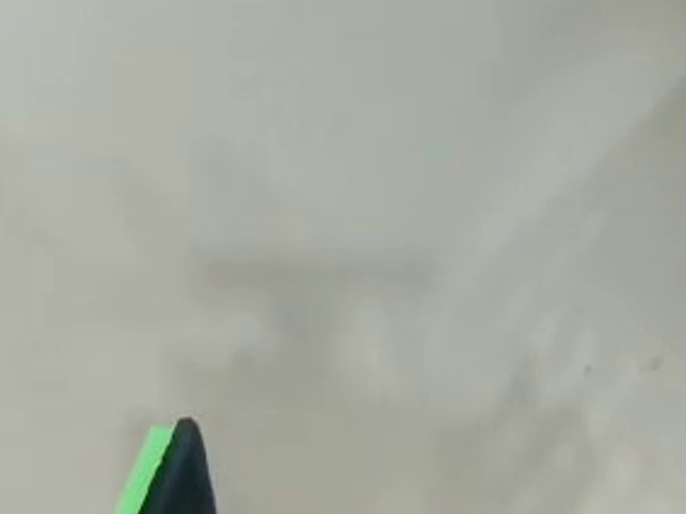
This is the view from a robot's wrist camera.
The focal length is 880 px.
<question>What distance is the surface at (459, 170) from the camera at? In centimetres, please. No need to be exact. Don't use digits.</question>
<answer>Thirty-one centimetres</answer>
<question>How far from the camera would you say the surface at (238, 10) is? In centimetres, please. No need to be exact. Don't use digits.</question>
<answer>Thirty-one centimetres</answer>
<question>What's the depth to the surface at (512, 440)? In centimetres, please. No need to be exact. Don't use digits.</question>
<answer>Thirty centimetres</answer>
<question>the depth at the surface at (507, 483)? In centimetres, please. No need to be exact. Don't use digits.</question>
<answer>Thirty centimetres</answer>
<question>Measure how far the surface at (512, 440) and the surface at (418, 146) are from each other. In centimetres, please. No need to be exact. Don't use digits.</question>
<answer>Eleven centimetres</answer>
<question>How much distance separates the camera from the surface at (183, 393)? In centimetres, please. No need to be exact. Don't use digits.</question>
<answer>Thirty centimetres</answer>
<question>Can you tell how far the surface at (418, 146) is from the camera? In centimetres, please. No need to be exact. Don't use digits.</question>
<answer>Thirty-one centimetres</answer>
